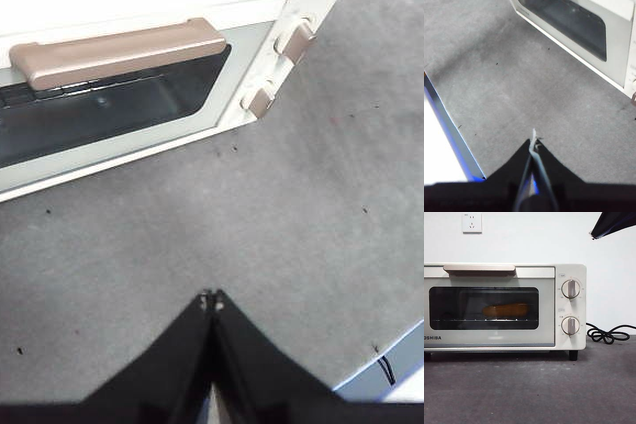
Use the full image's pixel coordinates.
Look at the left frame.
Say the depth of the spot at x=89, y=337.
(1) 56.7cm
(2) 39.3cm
(2)
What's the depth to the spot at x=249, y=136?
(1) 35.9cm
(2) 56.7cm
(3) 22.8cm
(2)
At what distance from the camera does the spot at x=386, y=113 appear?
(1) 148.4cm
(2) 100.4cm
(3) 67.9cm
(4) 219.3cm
(3)
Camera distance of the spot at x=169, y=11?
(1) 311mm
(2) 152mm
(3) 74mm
(1)
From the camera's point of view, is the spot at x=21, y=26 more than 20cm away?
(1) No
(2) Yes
(2)
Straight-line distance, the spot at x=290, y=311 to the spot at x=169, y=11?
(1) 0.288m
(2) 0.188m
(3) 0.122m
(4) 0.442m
(1)
